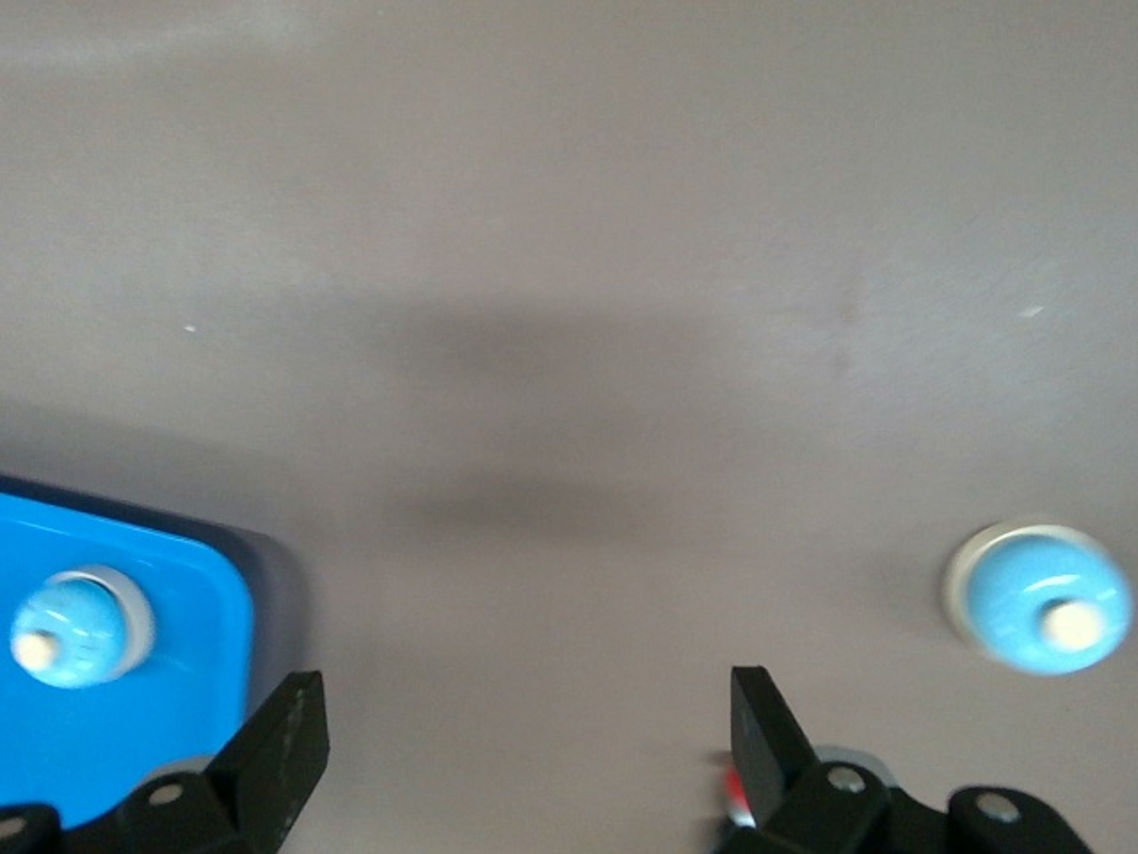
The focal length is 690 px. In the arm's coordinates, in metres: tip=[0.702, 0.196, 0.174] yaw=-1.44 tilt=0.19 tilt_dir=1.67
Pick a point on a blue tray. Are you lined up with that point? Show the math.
Blue tray: pixel (77, 748)
Spot straight below the gripper: (616, 512)
Offset right in the image ≈ -0.323 m
Offset up in the image ≈ -0.152 m
Image right, in the arm's axes = (cos(yaw), sin(yaw)) = (cos(-1.44), sin(-1.44)) = (0.130, -0.991)
Image up, in the arm's axes = (-sin(yaw), cos(yaw)) = (0.991, 0.130)
Move = offset right × image right + offset up × image up = -0.323 × (0.130, -0.991) + (-0.152) × (0.991, 0.130) = (-0.193, 0.300) m
Goal = tip + move = (0.702, 0.196) + (-0.193, 0.300) = (0.509, 0.496) m
Length of the move = √((-0.193)² + 0.300²) = 0.357 m
Lined up (within 0.02 m)? 0.357 ≥ 0.02, so no
